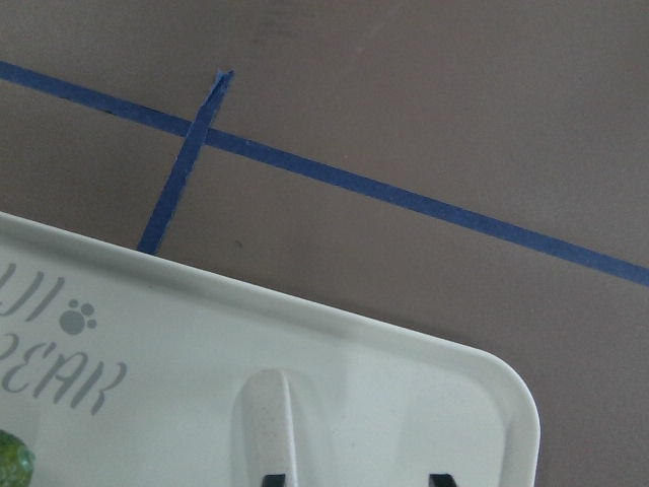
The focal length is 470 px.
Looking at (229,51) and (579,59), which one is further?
(579,59)

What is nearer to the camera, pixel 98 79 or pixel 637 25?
pixel 98 79

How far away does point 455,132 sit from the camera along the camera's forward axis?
0.263 m

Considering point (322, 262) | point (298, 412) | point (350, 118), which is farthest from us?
point (350, 118)

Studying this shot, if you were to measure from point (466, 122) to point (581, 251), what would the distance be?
93 millimetres

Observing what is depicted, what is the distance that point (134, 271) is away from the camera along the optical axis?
21.7cm

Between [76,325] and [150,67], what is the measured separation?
0.139 m

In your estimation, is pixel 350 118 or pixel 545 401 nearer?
pixel 545 401

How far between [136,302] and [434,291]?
14.3 centimetres

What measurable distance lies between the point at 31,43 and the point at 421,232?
229 millimetres

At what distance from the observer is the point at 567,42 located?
289 mm

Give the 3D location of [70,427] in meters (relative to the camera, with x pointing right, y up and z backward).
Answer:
(-0.108, -0.077, -0.200)

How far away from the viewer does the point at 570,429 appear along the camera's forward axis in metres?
0.224

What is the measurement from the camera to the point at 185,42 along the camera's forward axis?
0.852ft

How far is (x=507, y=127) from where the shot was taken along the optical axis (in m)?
0.268

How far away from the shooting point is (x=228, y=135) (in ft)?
0.812

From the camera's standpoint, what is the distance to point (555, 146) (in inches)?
10.53

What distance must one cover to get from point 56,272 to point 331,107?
0.160 m

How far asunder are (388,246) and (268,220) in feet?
0.205

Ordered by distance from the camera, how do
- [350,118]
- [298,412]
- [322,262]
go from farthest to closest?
[350,118]
[322,262]
[298,412]

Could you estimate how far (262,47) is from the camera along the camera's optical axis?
264 millimetres

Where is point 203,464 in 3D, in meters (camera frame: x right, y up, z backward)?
(-0.052, -0.093, -0.202)

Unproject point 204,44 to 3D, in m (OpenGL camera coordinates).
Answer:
(-0.067, 0.112, -0.261)
